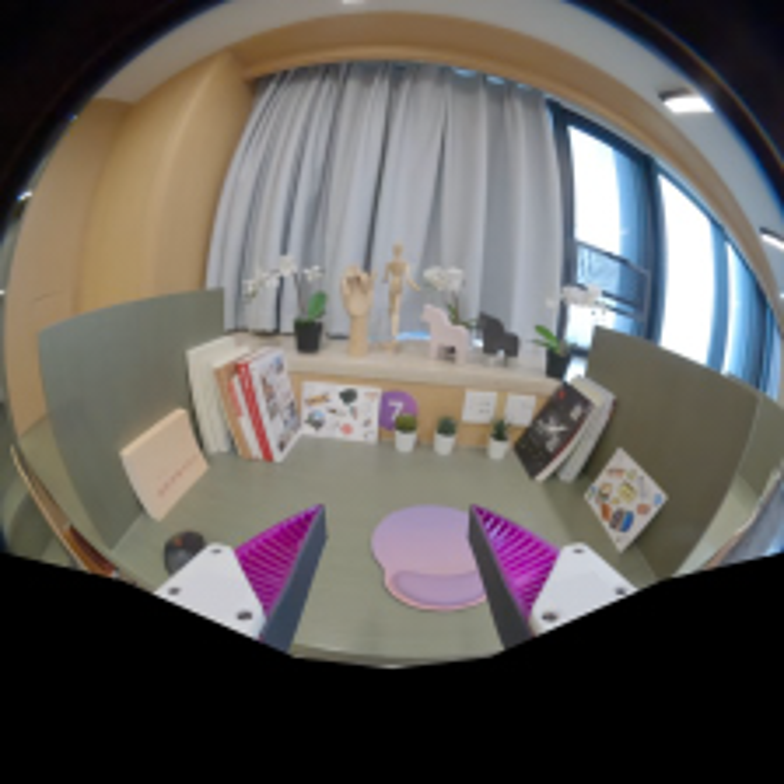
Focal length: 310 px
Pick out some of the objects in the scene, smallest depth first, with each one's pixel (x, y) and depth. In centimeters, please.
1. black computer mouse: [183, 547]; 35.4 cm
2. purple mouse pad: [425, 554]; 46.5 cm
3. book: [166, 460]; 48.8 cm
4. book: [621, 498]; 49.6 cm
5. book: [603, 404]; 59.7 cm
6. book: [264, 383]; 65.6 cm
7. white orchid plant: [572, 295]; 69.7 cm
8. book: [544, 446]; 71.6 cm
9. small potted succulent: [498, 442]; 76.7 cm
10. wooden mannequin figure: [355, 285]; 77.8 cm
11. small potted succulent: [558, 351]; 78.6 cm
12. small potted succulent: [446, 428]; 78.8 cm
13. small potted succulent: [404, 425]; 79.2 cm
14. book: [327, 411]; 82.1 cm
15. black horse figurine: [495, 337]; 83.3 cm
16. white orchid plant: [313, 309]; 83.5 cm
17. white horse figurine: [442, 334]; 83.7 cm
18. white orchid plant: [446, 281]; 85.2 cm
19. wooden mannequin figure: [397, 274]; 87.4 cm
20. gray curtain: [334, 166]; 93.0 cm

